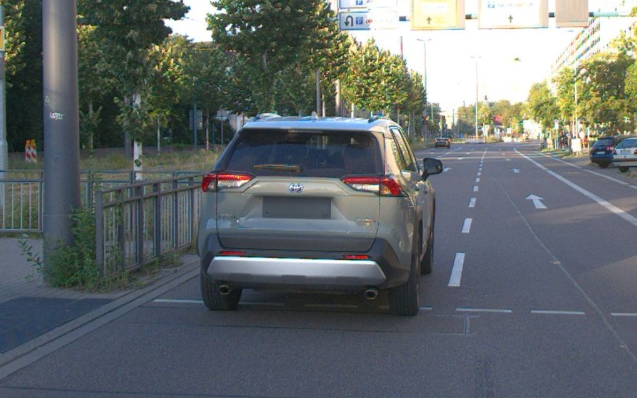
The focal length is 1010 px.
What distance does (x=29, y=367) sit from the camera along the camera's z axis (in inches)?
282

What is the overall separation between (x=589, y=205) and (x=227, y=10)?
11048 mm

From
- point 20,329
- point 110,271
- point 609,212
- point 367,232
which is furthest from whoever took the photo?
point 609,212

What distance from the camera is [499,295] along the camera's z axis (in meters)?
10.3

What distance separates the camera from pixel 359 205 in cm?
748

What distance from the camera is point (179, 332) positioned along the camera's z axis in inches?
335

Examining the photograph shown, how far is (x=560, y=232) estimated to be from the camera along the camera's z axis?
17203 millimetres

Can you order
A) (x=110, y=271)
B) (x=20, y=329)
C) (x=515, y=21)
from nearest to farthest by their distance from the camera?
(x=20, y=329) < (x=110, y=271) < (x=515, y=21)

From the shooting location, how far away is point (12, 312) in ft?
31.1

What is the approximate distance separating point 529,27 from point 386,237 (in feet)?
109

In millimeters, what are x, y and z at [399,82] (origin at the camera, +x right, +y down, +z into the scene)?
(6147, -8481, 76616)

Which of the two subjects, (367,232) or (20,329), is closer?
(367,232)

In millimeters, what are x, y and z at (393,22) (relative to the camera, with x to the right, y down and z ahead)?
(2966, -6721, 39883)

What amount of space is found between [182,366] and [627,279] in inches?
242

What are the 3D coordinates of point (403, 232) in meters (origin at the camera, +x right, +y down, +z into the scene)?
(0.64, 0.24, 7.63)

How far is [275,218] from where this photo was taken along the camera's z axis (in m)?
7.53

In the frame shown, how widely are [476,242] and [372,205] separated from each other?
8.28 m

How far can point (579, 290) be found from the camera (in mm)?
10748

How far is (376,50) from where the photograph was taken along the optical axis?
67.0 meters

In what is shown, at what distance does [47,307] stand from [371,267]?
3692 millimetres

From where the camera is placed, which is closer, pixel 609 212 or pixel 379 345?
pixel 379 345

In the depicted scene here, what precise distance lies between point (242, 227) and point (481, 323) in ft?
7.87

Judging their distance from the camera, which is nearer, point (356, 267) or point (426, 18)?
point (356, 267)
